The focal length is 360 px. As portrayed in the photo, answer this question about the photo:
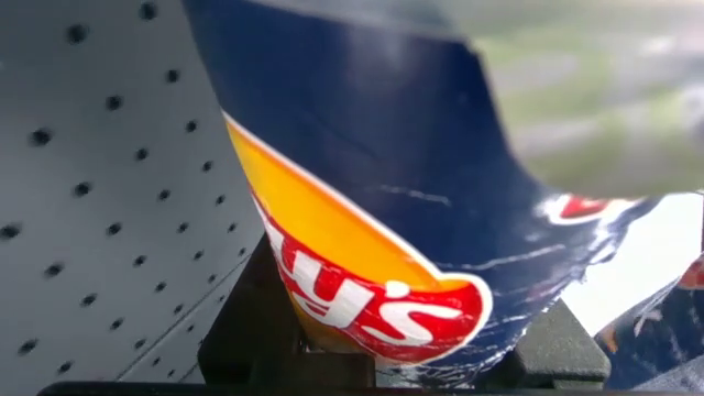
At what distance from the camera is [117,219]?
149 mm

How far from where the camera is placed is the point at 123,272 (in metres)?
0.163

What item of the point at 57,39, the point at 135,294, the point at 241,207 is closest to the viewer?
the point at 57,39

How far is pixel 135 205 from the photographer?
0.503ft

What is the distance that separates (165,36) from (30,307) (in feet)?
0.373

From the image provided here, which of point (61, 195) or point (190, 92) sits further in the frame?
point (190, 92)

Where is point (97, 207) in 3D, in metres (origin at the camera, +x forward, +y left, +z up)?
(0.139, 0.099, -0.002)

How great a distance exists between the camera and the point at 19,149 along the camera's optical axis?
11.0cm

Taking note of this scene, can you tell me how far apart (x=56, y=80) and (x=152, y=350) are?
0.151 meters

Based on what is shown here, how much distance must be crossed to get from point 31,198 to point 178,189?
0.056 m

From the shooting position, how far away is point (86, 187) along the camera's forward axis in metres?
0.133

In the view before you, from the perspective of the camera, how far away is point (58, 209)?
0.420 ft

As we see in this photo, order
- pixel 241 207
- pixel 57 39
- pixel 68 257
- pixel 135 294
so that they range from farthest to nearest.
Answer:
1. pixel 241 207
2. pixel 135 294
3. pixel 68 257
4. pixel 57 39

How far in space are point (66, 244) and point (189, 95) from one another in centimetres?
7.5

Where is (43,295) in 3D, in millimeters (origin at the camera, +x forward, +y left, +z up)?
(137, 118, -36)

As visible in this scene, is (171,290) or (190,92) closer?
(190,92)

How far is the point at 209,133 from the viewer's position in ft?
0.556

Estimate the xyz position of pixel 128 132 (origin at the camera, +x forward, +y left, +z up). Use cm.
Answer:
(13.7, 8.5, 2.6)

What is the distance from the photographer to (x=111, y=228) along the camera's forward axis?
5.95 inches

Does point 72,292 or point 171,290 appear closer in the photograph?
point 72,292

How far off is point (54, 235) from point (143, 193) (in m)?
0.034

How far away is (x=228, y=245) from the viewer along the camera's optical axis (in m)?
0.218

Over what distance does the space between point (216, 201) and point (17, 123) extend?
0.093 meters
